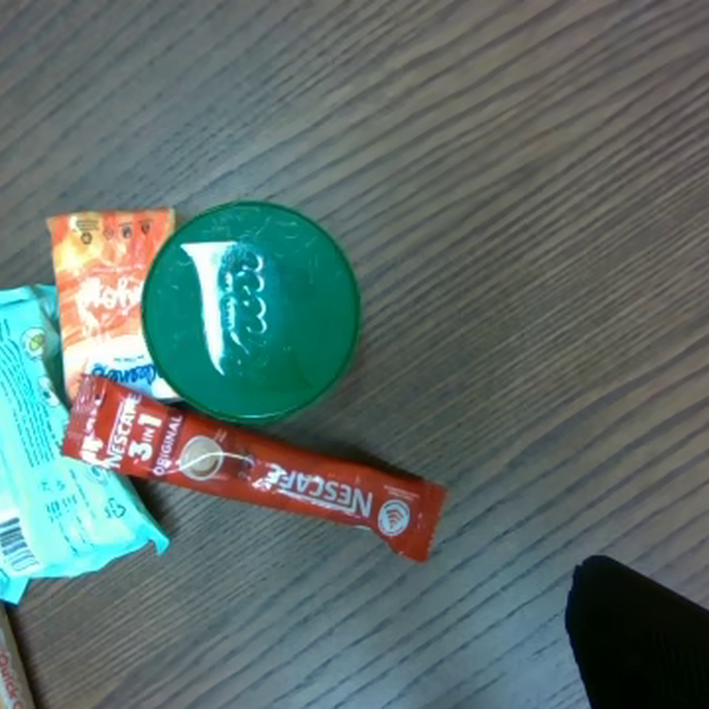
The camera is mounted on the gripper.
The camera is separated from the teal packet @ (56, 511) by 26.0 cm.
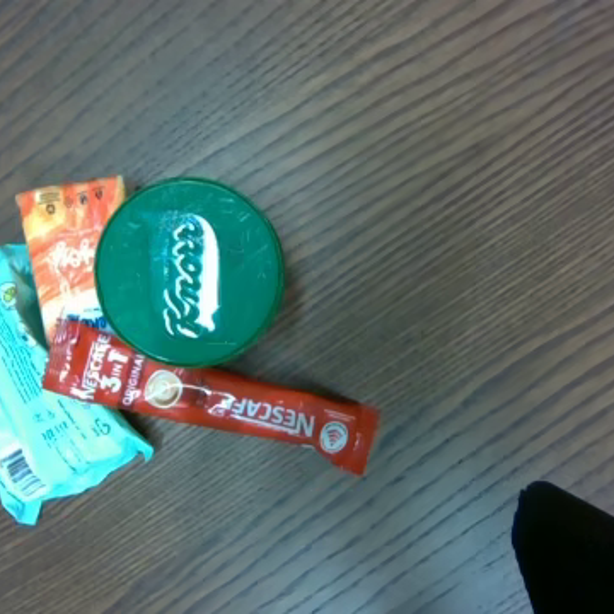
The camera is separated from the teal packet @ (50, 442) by 26.0 cm.
